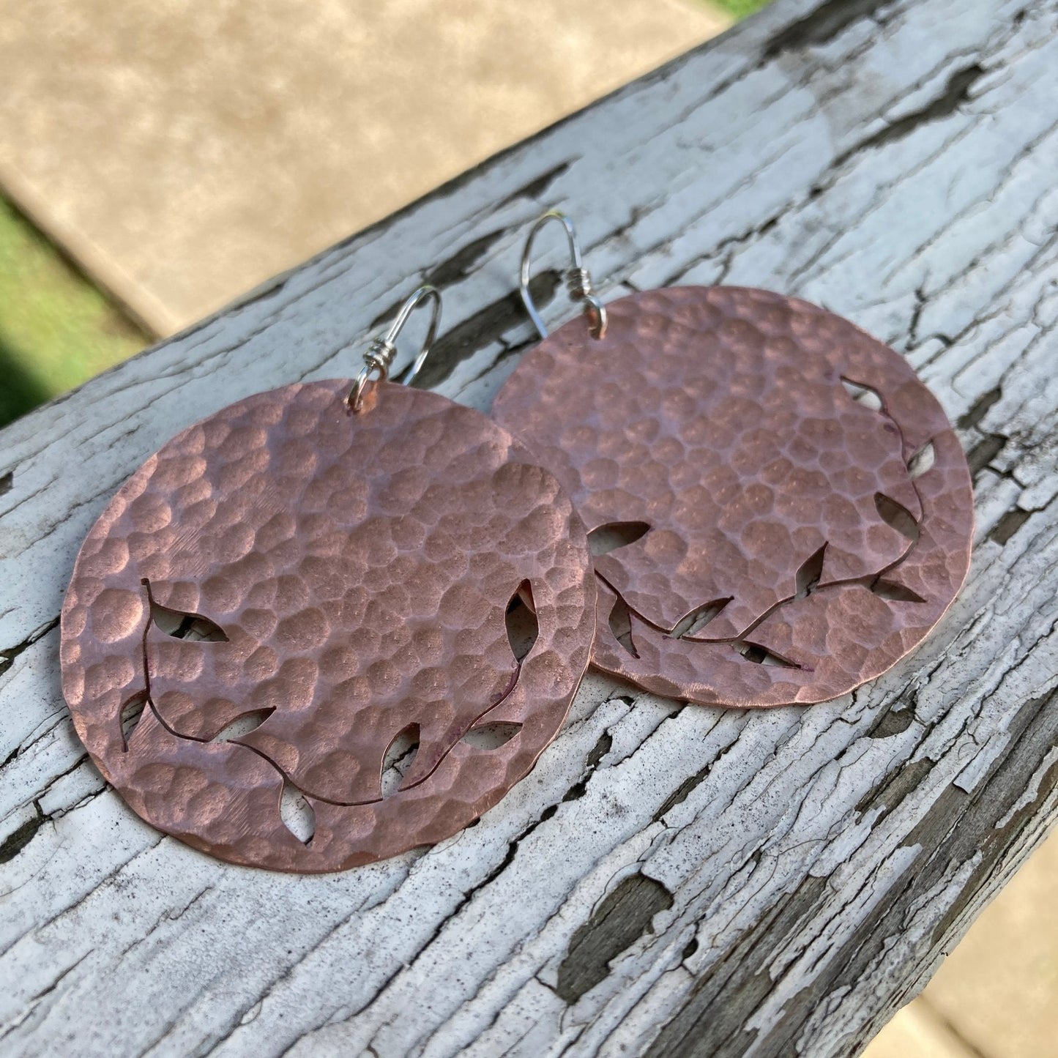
Which is closest to the camera between point (64, 773) and point (345, 330)? point (64, 773)
From this vantage point, how far off is the leaf-shaped cutout @ (522, 621)? Give it in centimeters. 13.4
From the camera, how far is the vine cutout design @ (257, 717)? Give it in centimeters. 12.8
Tell me how far into the scene the copper earring @ (328, 622) sits, measured from the camera. Give it in centimeters. 13.0
